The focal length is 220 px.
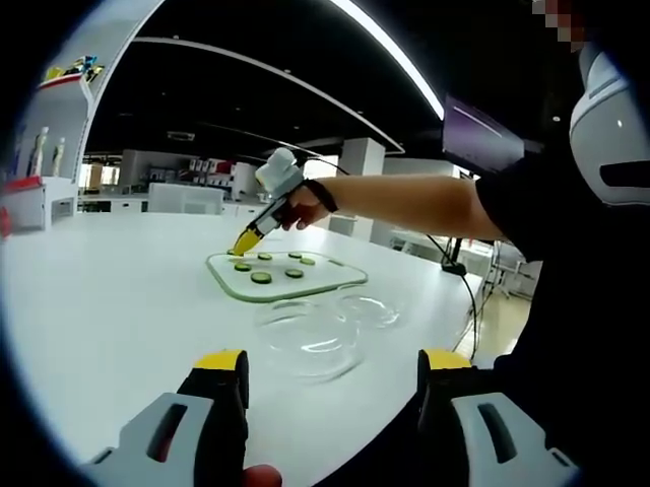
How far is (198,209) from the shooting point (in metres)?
1.049

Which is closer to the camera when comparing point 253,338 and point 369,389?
point 369,389

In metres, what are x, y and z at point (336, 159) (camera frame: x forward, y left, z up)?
(5.370, -0.113, 2.323)

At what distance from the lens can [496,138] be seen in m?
0.736

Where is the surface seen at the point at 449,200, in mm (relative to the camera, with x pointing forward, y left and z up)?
(290, -179, 72)

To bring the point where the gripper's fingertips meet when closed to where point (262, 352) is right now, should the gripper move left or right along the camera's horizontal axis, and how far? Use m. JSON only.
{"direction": "left", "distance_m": 0.059}

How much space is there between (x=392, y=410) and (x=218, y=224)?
2.768 feet

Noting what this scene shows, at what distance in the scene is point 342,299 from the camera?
31.3 cm

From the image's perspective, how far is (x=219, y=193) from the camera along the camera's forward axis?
112.7 centimetres

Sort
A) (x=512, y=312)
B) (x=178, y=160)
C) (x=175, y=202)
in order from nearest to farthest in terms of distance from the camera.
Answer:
1. (x=175, y=202)
2. (x=512, y=312)
3. (x=178, y=160)

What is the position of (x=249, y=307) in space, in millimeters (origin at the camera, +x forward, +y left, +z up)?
(237, 99, -72)

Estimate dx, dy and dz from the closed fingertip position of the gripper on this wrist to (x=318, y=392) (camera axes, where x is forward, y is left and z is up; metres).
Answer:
(0.010, 0.008, -0.057)

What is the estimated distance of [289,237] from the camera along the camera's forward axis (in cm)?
74.4

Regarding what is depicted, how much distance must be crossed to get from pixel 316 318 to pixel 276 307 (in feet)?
0.166

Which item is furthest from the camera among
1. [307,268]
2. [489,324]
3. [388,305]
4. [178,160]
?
[178,160]

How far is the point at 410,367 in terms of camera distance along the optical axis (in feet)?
0.573

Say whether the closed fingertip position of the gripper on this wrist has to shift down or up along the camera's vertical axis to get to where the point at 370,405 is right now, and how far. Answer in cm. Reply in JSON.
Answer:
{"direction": "down", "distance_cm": 6.6}

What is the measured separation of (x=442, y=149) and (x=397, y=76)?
2305 mm

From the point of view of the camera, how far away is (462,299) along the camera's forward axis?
38.7 centimetres

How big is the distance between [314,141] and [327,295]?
554.8cm

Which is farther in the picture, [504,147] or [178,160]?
[178,160]

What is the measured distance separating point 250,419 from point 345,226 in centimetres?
453.8

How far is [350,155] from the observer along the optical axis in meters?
4.602

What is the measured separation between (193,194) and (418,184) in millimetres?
1177

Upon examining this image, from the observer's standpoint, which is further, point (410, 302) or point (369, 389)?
point (410, 302)

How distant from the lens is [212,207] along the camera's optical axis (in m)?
1.110

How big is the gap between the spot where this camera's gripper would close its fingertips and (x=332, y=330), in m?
0.112
